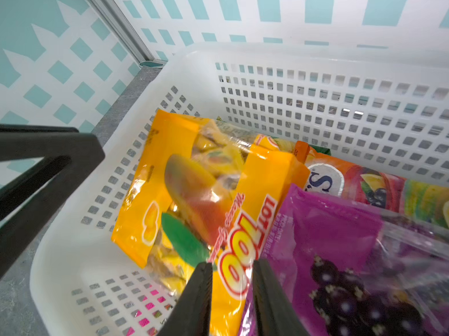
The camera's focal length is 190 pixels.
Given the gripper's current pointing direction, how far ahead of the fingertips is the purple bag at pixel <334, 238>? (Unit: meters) 0.024 meters
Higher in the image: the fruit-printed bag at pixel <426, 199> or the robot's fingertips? the fruit-printed bag at pixel <426, 199>
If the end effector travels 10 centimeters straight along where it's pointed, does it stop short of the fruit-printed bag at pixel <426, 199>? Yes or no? no
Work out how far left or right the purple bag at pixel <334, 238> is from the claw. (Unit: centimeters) right: 6.0 centimeters
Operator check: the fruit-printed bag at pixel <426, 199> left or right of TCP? right
